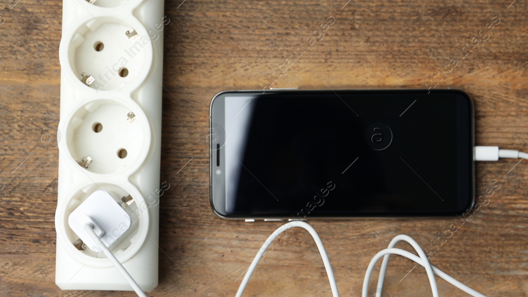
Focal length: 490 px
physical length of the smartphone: 0.148 meters
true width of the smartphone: 0.071 meters
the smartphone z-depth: 0.280 meters
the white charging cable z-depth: 0.268 meters
